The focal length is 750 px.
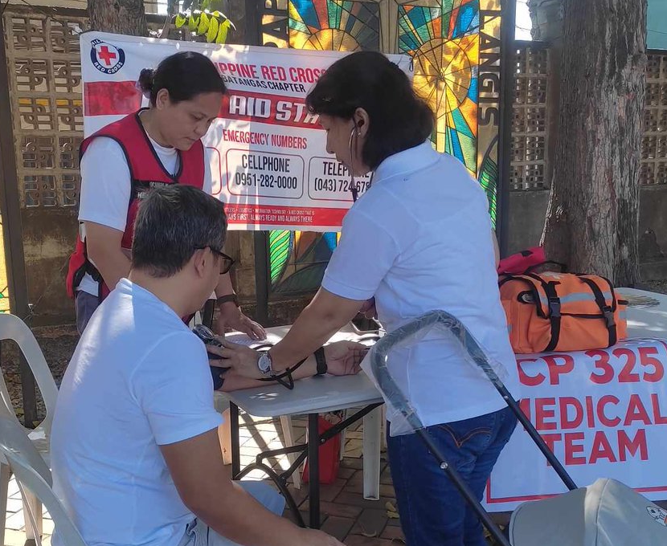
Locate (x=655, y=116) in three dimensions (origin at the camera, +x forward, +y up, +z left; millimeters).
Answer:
(8367, 1772, -3631)

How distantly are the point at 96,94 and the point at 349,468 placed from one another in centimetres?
239

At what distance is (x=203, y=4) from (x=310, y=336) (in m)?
3.18

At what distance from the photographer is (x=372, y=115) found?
76.3 inches

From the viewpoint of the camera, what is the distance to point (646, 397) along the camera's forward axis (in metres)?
2.82

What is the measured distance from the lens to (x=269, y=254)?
5.37 metres

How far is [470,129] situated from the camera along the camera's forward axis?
5.50m

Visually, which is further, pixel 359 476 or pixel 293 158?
pixel 293 158

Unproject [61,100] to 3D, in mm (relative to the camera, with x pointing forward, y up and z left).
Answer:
(5636, 1289, 2033)

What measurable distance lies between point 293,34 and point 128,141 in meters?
2.65

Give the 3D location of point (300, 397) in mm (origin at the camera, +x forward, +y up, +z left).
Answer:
(2257, -375, 100)

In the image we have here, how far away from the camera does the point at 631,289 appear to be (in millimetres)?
3839

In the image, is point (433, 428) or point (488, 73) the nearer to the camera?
point (433, 428)

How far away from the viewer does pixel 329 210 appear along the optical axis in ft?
15.9

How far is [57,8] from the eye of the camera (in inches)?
215

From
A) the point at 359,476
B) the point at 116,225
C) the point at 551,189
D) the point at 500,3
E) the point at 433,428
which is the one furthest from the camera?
the point at 500,3

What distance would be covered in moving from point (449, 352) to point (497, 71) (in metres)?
4.02

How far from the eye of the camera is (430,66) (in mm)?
5391

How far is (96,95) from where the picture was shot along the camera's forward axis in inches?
158

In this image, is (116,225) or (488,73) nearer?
(116,225)

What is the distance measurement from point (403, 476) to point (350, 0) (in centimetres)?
410

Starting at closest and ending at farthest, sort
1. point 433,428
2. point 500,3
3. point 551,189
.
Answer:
point 433,428
point 551,189
point 500,3

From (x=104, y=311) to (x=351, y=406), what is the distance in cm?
93
